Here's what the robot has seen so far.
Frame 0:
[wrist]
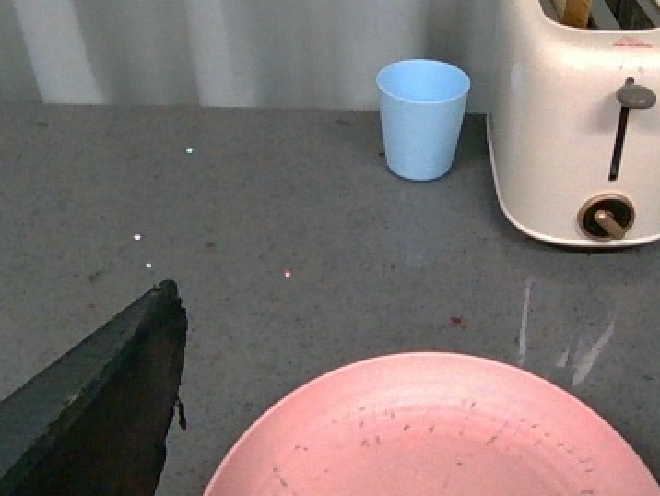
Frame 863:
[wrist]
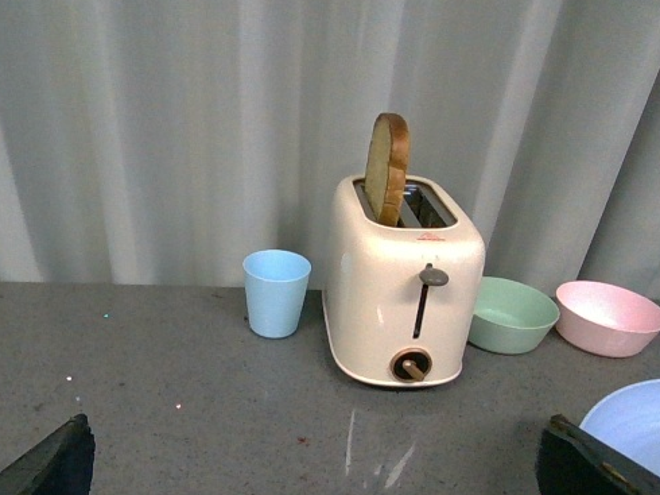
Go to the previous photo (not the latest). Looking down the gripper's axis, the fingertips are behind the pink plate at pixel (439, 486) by seventeen centimetres.
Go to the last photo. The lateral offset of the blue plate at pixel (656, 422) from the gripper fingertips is twenty-nine centimetres to the right.
